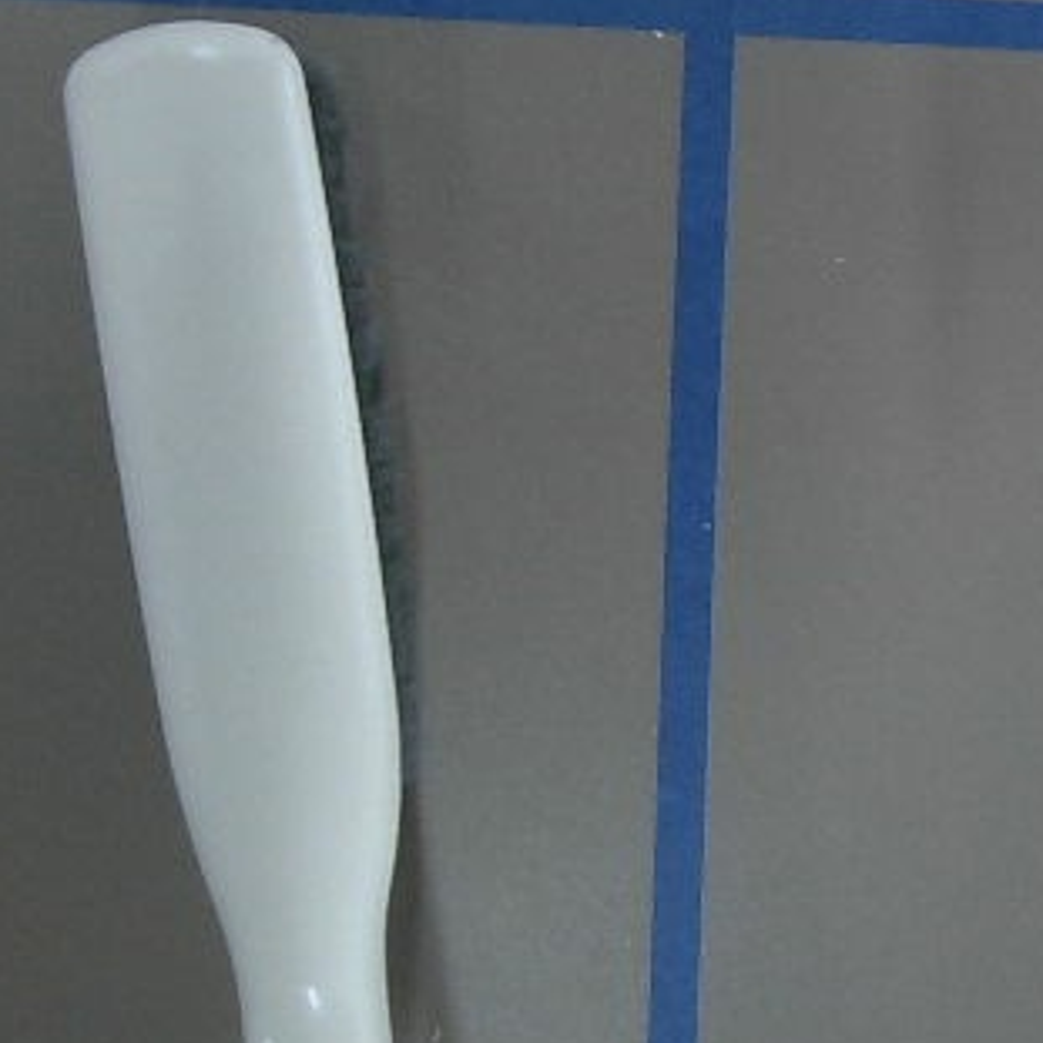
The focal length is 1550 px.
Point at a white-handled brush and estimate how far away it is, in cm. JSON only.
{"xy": [192, 135], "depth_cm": 27.9}
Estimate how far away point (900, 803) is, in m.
0.323
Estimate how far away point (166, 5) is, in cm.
30.0
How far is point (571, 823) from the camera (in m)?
0.317
